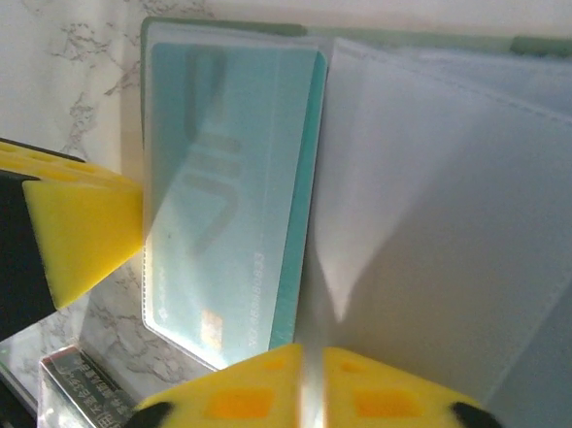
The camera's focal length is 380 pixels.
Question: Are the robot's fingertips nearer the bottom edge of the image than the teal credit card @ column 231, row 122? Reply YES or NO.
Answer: YES

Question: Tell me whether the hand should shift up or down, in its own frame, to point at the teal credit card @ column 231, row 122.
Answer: up

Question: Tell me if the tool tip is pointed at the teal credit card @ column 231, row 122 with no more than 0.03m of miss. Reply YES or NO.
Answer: NO

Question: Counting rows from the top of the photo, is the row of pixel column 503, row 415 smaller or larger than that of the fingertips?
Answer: larger

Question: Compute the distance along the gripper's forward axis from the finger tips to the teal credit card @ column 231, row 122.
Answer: 0.023m

